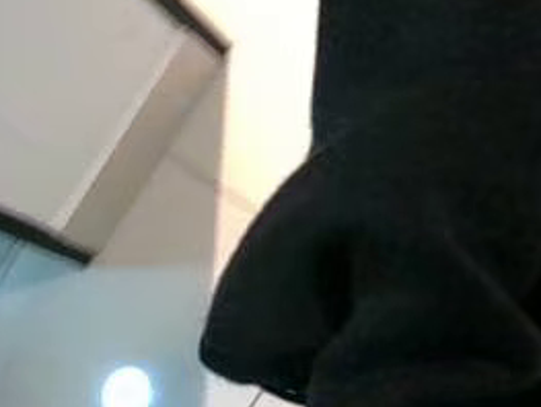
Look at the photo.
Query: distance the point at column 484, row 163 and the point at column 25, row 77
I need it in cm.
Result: 96.6
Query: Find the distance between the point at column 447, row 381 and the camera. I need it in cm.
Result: 7.2
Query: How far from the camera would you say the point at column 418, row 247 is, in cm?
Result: 7.7
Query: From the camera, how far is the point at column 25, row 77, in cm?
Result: 99.3
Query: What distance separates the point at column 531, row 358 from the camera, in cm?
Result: 7.7
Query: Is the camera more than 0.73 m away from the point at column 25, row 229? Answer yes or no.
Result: Yes
